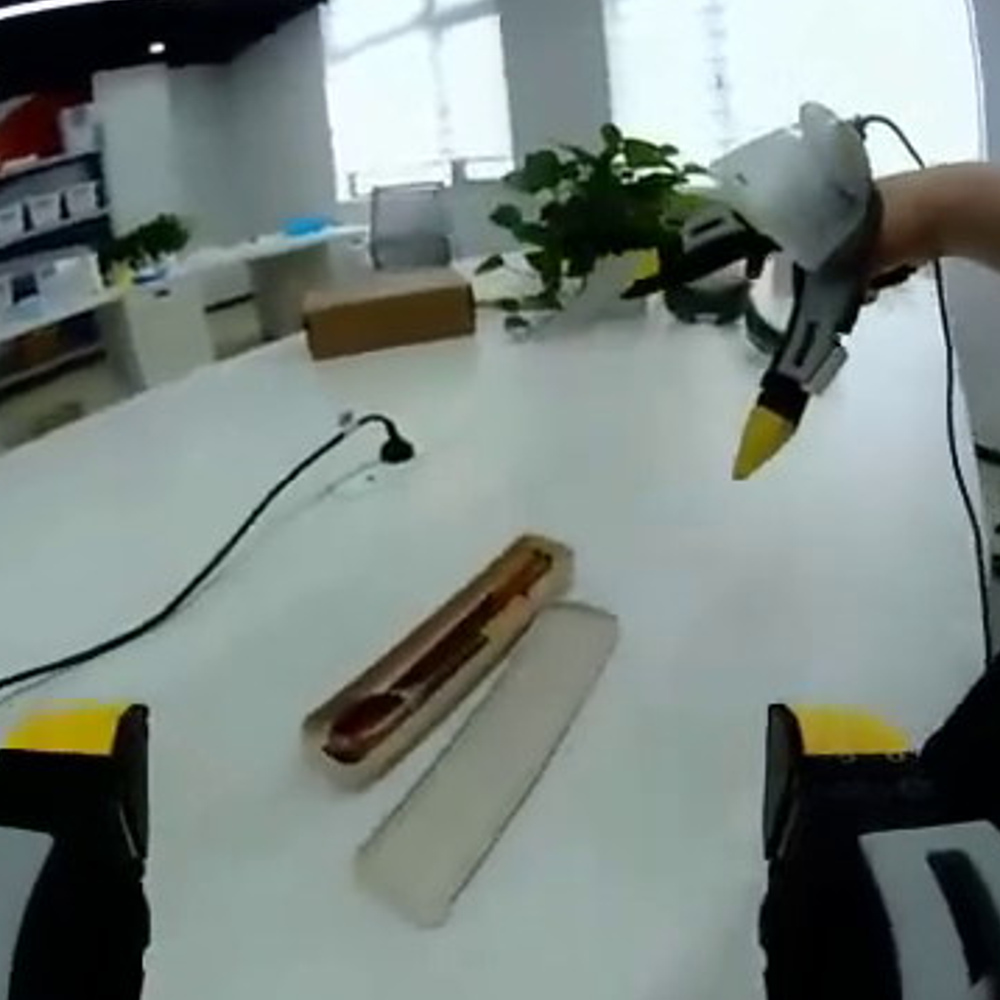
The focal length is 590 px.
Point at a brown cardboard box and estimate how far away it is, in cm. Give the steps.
Position in the image: (378, 311)
Opposite edges: (304, 325), (469, 296)
Span in pixels = √((469 − 304)² + (325 − 296)²) = 168 px
Actual span ≈ 28.9 cm
Distance from the camera = focal length × actual span ÷ span in pixels = 590 × 28.9 ÷ 168 = 101.5 cm
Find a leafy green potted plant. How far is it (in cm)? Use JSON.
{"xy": [615, 199], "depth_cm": 100.3}
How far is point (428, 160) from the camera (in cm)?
341.4
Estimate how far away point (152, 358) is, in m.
2.515
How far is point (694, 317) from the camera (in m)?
1.051
